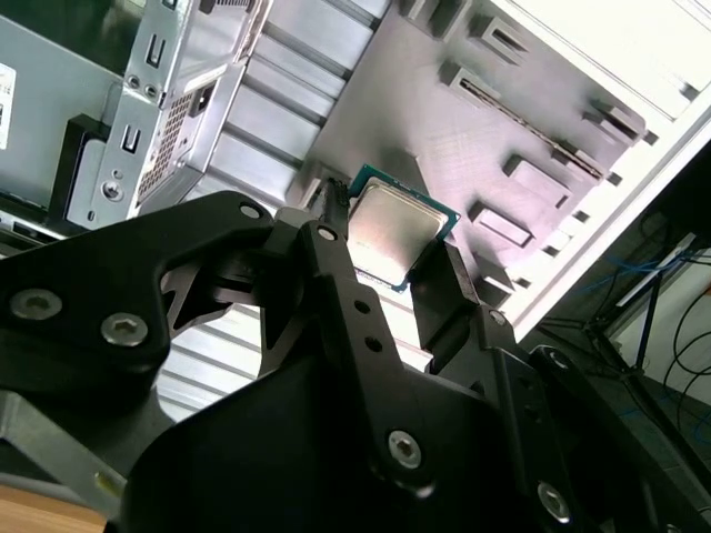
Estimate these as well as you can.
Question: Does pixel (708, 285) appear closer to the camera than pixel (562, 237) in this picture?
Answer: no

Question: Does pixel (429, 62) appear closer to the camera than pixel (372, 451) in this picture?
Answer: no

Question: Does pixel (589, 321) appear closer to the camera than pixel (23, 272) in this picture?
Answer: no

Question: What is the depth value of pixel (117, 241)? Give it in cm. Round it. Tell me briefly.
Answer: 8 cm or so.

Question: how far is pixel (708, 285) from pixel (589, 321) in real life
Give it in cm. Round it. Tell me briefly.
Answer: ~33 cm

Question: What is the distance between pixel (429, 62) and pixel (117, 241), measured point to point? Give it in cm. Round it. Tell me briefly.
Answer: Roughly 29 cm.

